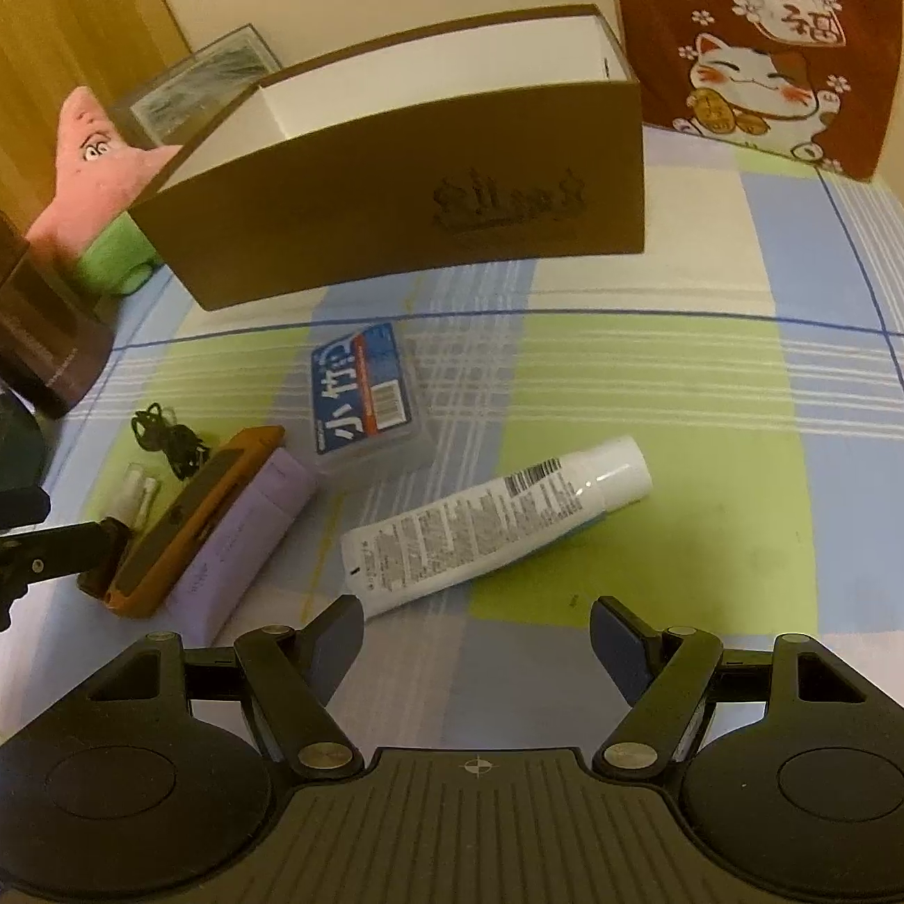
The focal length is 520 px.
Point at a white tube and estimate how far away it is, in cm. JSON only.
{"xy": [407, 557], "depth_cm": 22.5}
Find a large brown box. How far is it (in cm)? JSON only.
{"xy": [484, 136], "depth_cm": 22.9}
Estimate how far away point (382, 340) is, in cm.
26.1
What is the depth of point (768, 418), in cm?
22.3
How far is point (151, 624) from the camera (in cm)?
24.1
